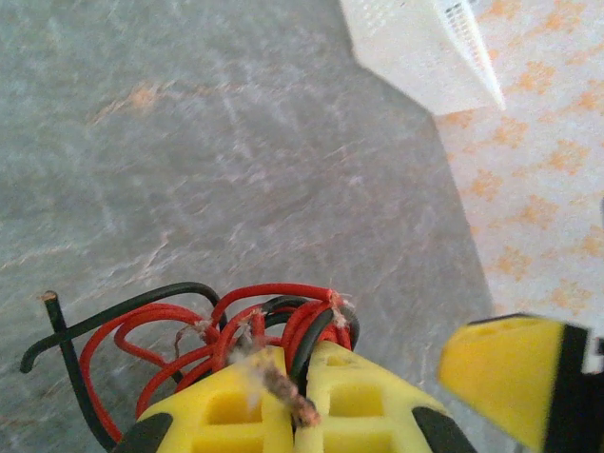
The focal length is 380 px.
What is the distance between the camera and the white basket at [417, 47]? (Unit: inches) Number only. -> 15.2
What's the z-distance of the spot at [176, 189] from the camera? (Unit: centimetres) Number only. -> 18.8
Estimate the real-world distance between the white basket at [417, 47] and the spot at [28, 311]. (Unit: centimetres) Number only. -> 40.0
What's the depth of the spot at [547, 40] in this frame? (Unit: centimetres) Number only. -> 60.3
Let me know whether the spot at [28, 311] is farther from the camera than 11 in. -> no
